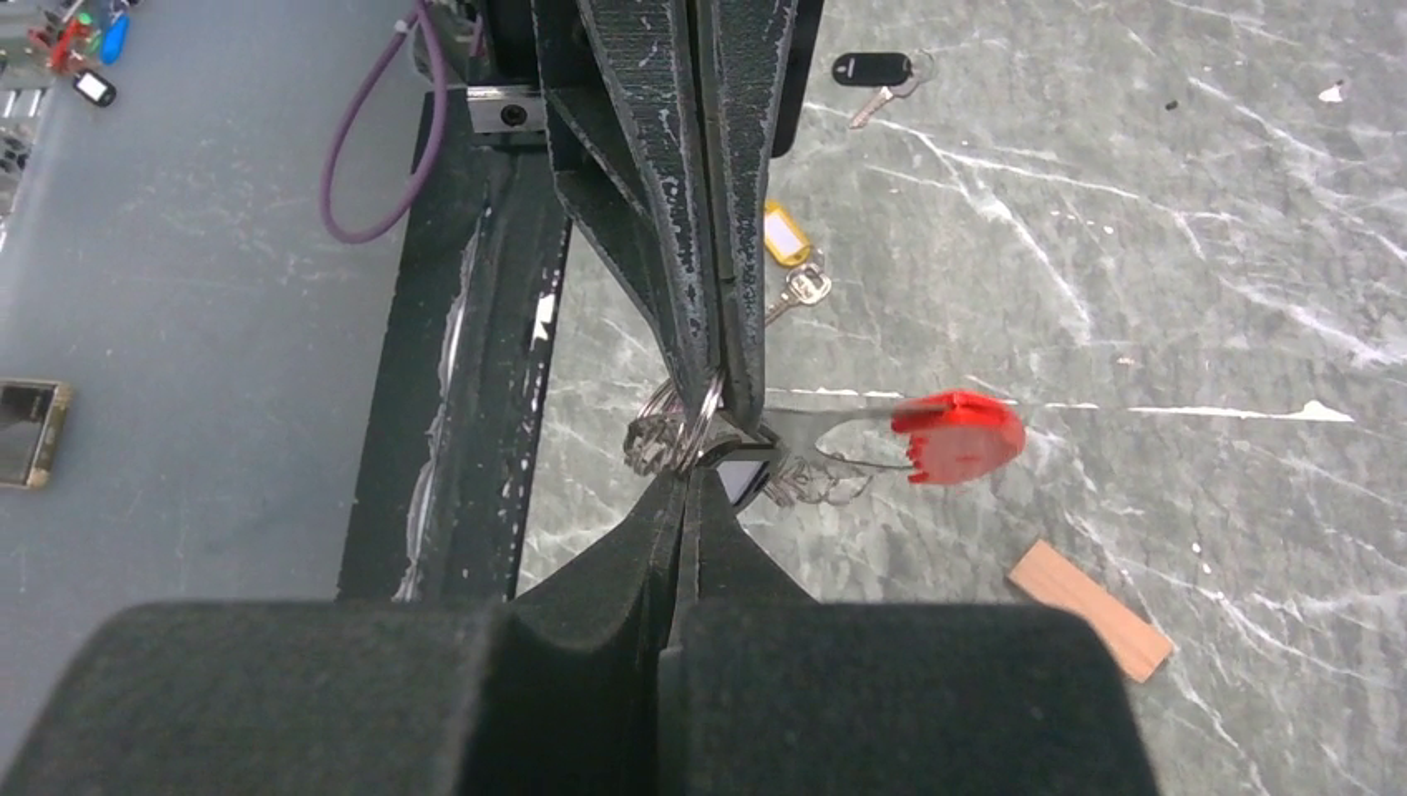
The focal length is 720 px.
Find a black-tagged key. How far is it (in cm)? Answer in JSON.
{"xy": [866, 70], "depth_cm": 44.9}
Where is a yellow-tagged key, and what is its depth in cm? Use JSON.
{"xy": [788, 247], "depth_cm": 43.1}
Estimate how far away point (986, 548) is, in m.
0.38
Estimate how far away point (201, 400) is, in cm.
50.4
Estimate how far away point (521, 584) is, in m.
0.43
